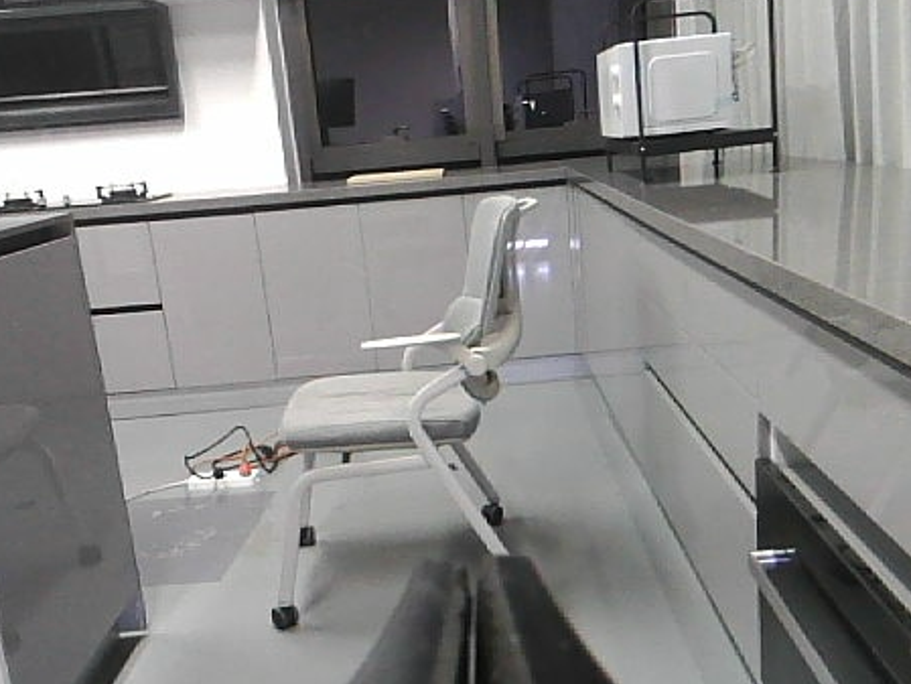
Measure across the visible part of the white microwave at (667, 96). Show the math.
Actual span ≈ 23.7 cm
Endpoints: (662, 40), (671, 133)
Apparent span = √((671 - 662)² + (133 - 40)²) = 93 px
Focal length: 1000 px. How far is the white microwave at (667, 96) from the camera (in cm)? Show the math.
Depth = focal length × actual span / apparent span = 1000 × 23.7 / 93 = 254.8 cm
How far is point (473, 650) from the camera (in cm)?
10.6
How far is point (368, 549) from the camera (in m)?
2.557
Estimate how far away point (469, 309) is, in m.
2.213
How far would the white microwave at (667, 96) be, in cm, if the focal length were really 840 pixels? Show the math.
Depth = focal length × actual span / apparent span = 840 × 23.7 / 93 = 214.1 cm
